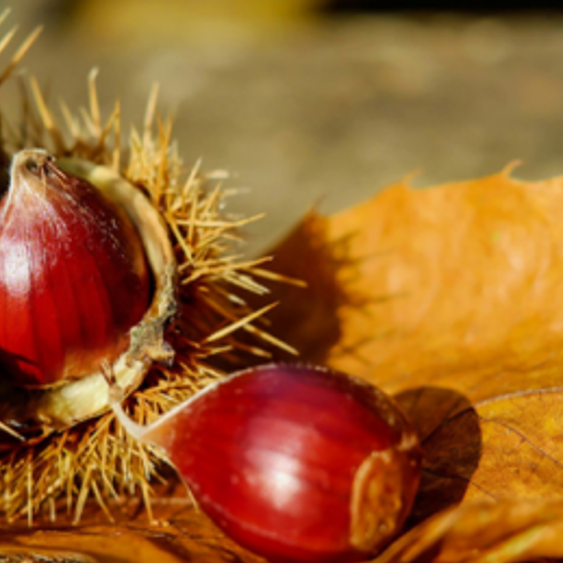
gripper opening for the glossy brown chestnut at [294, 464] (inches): 0.9
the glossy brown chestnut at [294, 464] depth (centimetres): 14.6
